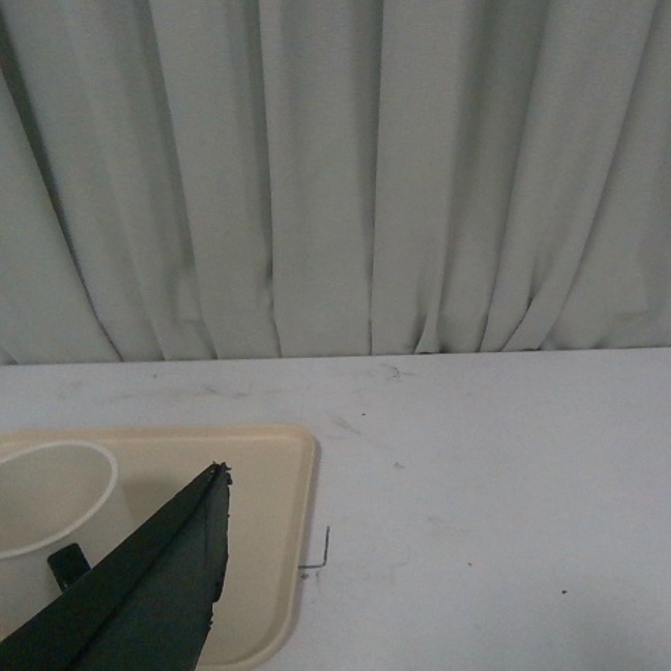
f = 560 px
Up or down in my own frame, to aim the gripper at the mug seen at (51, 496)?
Down.
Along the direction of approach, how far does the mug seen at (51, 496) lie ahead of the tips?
7.5 inches.
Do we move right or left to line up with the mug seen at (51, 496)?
Left.
